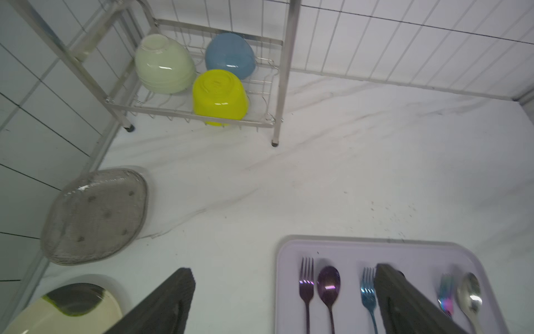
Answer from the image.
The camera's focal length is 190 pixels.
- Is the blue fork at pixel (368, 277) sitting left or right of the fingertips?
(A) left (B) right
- B
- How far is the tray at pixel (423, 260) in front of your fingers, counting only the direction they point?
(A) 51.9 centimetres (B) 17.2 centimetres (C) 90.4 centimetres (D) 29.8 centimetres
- B
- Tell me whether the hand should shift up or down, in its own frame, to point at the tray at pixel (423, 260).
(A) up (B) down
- B
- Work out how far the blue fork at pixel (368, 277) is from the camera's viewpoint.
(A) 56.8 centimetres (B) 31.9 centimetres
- B
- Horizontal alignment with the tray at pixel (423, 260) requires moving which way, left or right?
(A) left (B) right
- B
